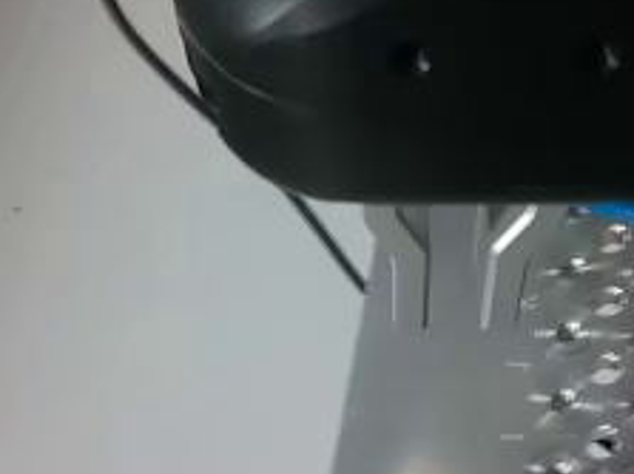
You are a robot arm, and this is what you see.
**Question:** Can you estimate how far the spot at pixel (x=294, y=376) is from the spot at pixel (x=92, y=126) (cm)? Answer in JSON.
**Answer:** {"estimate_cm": 59.9}

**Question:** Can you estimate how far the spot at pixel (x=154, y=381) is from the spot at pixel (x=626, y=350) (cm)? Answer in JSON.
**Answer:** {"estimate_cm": 94.4}

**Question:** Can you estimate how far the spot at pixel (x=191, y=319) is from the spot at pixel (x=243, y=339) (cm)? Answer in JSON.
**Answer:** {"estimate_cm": 8.6}

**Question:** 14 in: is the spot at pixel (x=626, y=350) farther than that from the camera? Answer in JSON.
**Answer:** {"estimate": false}

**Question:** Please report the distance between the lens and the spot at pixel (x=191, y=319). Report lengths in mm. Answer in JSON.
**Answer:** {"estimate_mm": 1136}

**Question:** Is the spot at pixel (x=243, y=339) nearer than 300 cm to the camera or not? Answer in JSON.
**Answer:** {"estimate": true}

